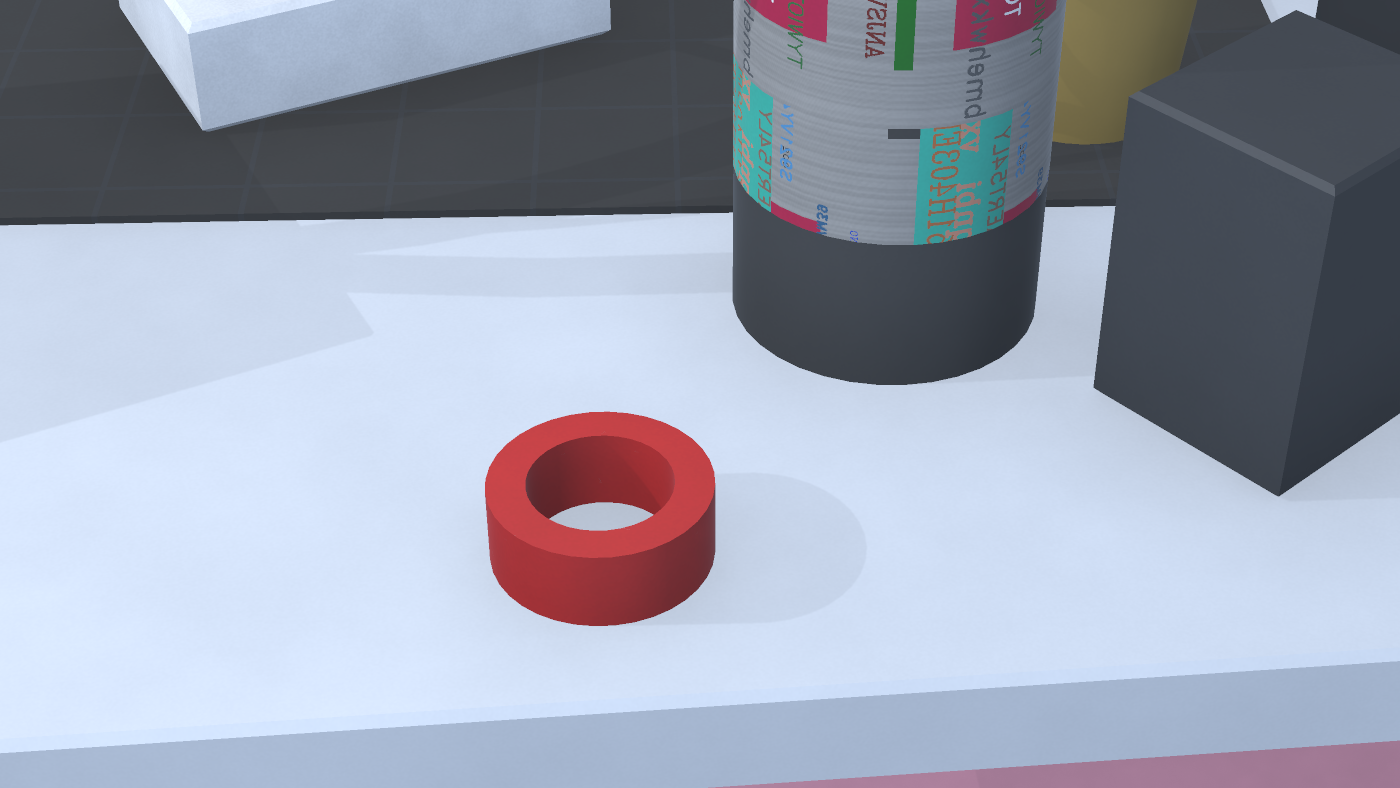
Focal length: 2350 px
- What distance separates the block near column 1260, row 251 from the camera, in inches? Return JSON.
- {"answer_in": 19.6}
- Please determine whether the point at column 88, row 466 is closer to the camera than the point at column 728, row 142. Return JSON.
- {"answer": true}
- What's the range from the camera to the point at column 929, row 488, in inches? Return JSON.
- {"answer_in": 20.9}
